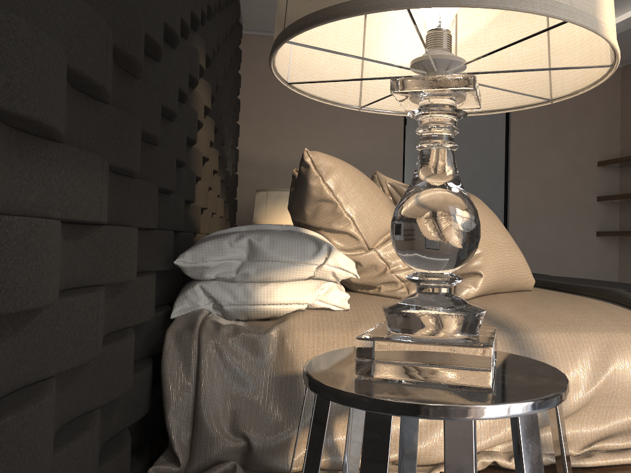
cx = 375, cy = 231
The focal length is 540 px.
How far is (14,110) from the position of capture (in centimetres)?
54

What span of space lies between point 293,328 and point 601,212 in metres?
4.46

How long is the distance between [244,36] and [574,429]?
413cm

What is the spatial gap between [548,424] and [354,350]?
68cm

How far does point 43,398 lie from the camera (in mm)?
603

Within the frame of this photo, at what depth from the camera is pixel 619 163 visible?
15.9ft

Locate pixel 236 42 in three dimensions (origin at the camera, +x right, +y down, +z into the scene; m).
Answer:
(-0.95, -1.30, 3.73)

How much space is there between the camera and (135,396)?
3.61 ft

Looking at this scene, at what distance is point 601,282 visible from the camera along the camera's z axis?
234 cm

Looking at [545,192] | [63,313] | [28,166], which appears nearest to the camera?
[28,166]

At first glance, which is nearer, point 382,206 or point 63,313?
point 63,313

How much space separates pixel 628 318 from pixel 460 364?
3.54ft

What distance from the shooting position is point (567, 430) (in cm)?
135

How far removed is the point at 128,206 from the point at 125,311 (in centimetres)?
21

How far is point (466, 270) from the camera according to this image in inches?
64.8

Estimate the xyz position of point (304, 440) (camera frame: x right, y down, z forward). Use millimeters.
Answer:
(-154, 453, 1170)

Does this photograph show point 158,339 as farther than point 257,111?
No

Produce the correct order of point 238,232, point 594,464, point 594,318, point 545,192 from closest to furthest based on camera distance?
point 594,464 → point 238,232 → point 594,318 → point 545,192

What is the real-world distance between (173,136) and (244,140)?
3.10m

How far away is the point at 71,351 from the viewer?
72cm

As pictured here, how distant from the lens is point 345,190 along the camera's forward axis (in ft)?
5.24

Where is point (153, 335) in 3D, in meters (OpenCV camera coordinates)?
(-0.52, 0.25, 1.28)

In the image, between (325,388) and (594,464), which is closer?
(325,388)
